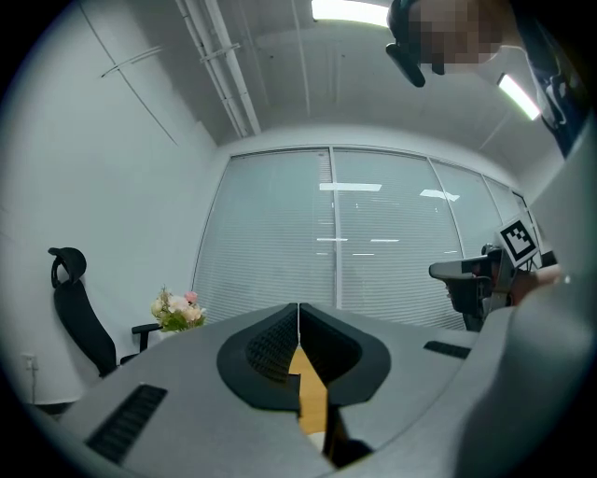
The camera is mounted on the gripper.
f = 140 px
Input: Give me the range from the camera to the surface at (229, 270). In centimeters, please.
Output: It's about 97.4 centimeters away.
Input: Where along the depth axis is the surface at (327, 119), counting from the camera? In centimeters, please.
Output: Roughly 146.7 centimeters from the viewpoint.
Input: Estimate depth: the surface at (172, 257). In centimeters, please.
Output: Looks like 95.3 centimeters.
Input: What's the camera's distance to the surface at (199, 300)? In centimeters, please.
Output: I'd estimate 91.7 centimeters.
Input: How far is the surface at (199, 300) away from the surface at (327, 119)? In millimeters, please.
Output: I get 2377 millimeters.
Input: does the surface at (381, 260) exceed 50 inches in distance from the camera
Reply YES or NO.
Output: NO
